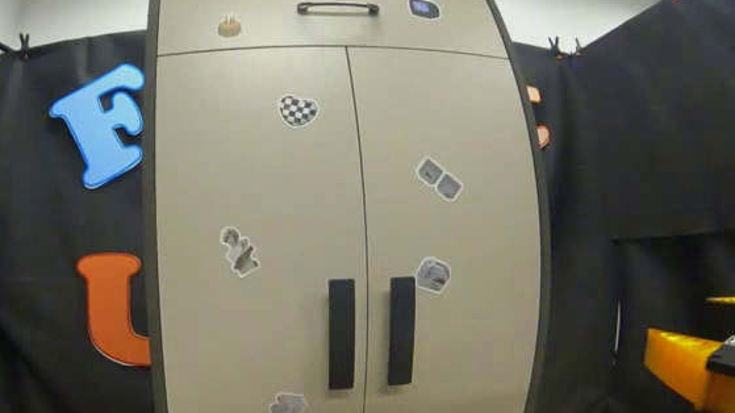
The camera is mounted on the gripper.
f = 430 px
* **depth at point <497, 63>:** 58 centimetres.
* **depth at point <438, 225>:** 53 centimetres.
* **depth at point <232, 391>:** 44 centimetres.
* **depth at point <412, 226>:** 52 centimetres.
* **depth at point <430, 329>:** 52 centimetres.
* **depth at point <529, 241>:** 54 centimetres.
